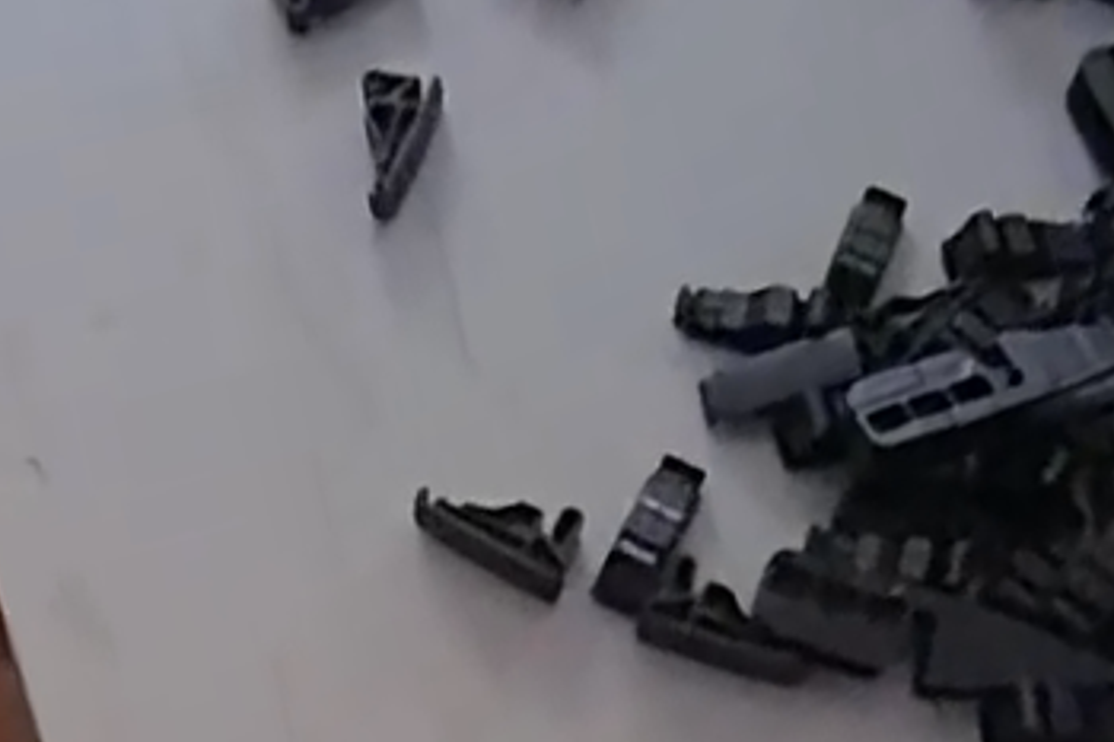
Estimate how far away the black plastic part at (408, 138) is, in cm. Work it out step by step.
Endpoints: (387, 71), (387, 223)
True size ≈ 2.9 cm
Size in pixels = 223 − 71 = 152 px
Focal length ≈ 1800 px
Distance = focal length × true size ÷ size in pixels = 1800 × 2.9 ÷ 152 = 34.3 cm
